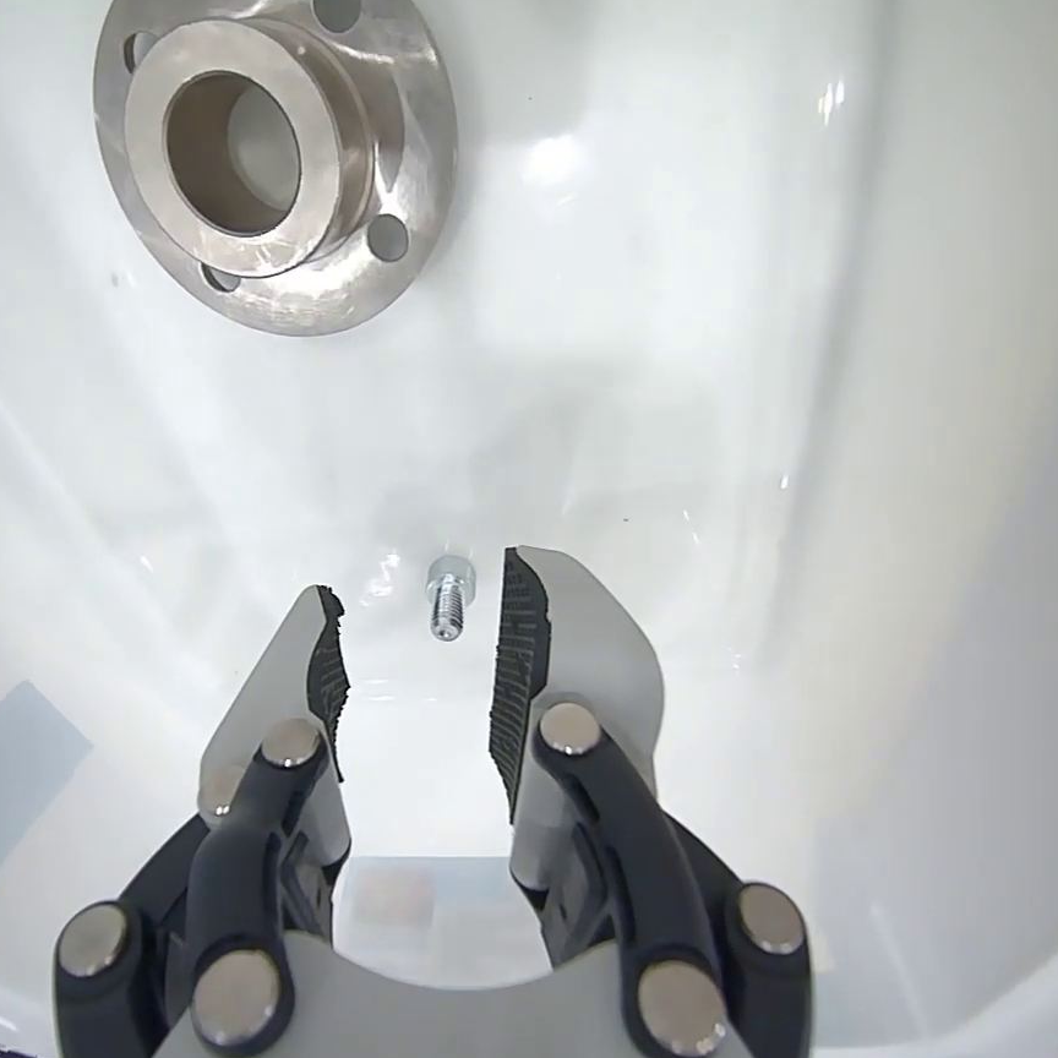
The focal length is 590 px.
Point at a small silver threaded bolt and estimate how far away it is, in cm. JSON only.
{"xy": [446, 600], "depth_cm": 15.0}
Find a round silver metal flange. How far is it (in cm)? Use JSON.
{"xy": [274, 147], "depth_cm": 8.7}
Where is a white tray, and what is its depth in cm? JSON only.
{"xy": [936, 464], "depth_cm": 12.2}
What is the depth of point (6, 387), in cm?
12.7
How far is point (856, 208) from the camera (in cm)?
9.4
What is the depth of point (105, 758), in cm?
22.2
